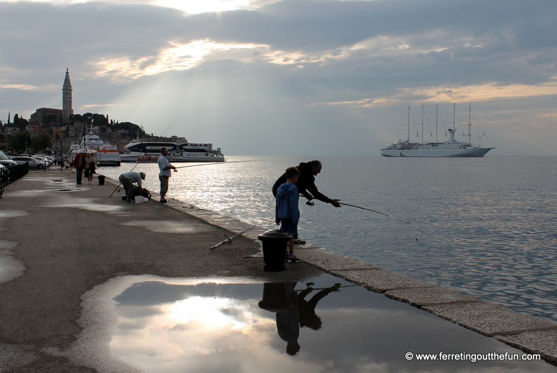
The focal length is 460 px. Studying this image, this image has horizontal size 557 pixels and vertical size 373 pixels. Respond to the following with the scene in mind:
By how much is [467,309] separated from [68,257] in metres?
5.93

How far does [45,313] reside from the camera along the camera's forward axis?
15.5 ft

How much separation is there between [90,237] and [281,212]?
4334 mm

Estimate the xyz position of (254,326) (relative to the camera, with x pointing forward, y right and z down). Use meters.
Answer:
(4.56, -0.24, 1.39)

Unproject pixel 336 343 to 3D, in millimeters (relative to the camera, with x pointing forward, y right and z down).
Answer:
(4148, 526, 1420)

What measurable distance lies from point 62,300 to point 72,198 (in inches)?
543

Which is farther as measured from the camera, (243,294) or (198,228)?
(198,228)

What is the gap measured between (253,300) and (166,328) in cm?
123

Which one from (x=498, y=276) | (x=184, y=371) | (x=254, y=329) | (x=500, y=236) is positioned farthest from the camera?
(x=500, y=236)

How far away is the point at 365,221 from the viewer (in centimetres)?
1872

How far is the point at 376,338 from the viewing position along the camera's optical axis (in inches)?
168

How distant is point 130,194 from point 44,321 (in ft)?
41.4

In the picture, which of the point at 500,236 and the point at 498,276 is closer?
the point at 498,276

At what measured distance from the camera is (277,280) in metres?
6.29

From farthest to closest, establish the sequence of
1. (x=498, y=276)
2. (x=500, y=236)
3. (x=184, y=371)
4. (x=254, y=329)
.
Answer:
(x=500, y=236)
(x=498, y=276)
(x=254, y=329)
(x=184, y=371)

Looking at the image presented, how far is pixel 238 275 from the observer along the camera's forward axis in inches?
256

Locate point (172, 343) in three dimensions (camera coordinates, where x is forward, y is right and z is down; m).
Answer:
(4.11, -0.95, 1.41)

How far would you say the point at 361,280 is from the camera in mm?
6262

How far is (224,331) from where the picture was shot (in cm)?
440

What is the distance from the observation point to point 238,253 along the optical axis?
7961 mm

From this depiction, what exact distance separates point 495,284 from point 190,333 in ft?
22.5

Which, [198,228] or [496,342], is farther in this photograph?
[198,228]

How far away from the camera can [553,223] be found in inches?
746
